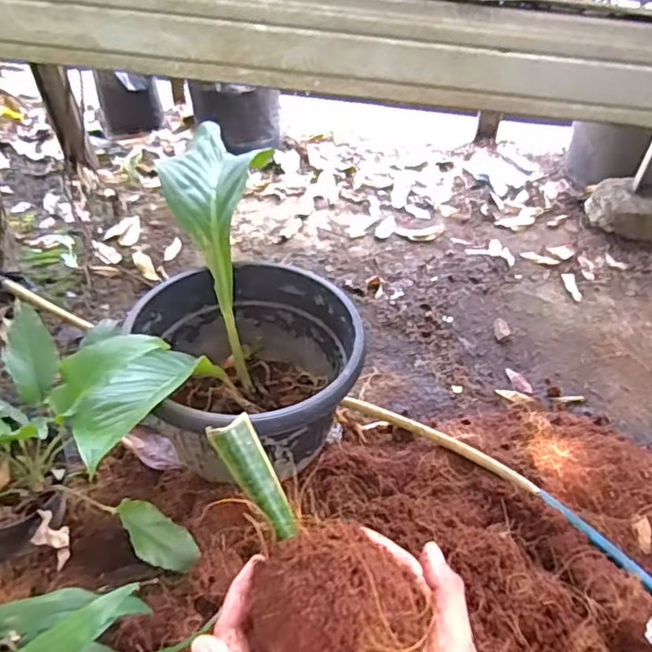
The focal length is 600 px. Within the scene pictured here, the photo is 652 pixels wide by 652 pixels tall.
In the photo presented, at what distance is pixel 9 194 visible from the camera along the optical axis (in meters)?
1.570

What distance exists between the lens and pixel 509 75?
48.2 centimetres

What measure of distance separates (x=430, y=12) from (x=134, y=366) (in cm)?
54.5

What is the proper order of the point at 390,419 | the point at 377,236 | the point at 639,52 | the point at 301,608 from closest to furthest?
1. the point at 301,608
2. the point at 639,52
3. the point at 390,419
4. the point at 377,236

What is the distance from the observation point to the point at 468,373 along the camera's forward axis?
115.4cm

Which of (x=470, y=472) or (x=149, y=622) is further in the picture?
(x=470, y=472)

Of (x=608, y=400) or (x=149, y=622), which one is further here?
(x=608, y=400)

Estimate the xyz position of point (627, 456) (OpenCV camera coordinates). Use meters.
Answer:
(0.495, 0.216, 0.942)

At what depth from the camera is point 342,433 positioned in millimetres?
1025

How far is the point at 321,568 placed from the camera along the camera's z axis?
33.1cm

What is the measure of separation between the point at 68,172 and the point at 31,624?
124.0 centimetres

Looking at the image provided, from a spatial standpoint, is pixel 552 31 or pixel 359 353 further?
pixel 359 353

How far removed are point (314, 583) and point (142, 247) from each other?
1.201 metres

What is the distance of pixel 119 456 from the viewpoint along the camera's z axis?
0.961 m

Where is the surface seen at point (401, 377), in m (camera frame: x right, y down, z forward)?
(0.151, 0.103, 1.148)

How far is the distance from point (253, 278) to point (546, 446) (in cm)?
55.3

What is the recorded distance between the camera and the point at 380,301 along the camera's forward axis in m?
1.309

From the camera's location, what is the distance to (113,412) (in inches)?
28.73

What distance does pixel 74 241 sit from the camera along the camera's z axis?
1404mm

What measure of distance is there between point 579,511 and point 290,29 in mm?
770

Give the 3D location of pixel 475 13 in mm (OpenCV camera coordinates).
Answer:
(115, -235, 464)

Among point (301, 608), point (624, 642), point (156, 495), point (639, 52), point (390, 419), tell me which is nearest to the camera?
point (301, 608)

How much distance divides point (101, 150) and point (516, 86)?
1492 mm
